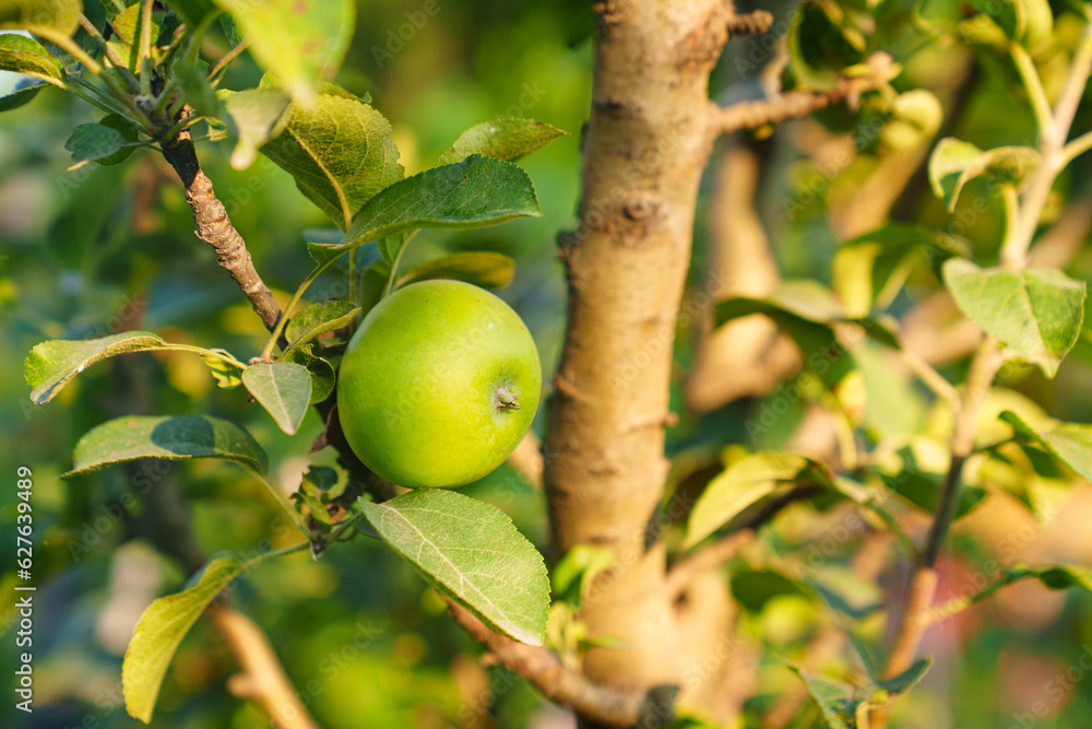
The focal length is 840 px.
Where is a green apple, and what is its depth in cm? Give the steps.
Position in the image: (438, 384)
Opposite edges: (375, 471), (497, 298)
Size in pixels = √((497 - 375)² + (471 - 298)²) = 212 px
True size ≈ 6.5 cm
Depth = focal length × true size / size in pixels = 840 × 6.5 / 212 = 25.8 cm
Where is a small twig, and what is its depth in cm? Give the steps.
Position in the image: (220, 225)
Opposite edges: (171, 140), (272, 330)
Size in pixels = √((272 - 171)² + (330 - 140)²) = 215 px
True size ≈ 6.1 cm
Depth = focal length × true size / size in pixels = 840 × 6.1 / 215 = 23.8 cm
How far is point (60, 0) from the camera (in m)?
0.208
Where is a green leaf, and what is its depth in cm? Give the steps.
Position in the image: (167, 442)
Opposite edges: (75, 446), (257, 442)
Size in pixels = √((257 - 75)² + (446 - 442)²) = 182 px
True size ≈ 5.9 cm
Depth = focal length × true size / size in pixels = 840 × 5.9 / 182 = 27.2 cm
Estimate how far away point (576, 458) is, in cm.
34.2
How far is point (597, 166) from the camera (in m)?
0.310
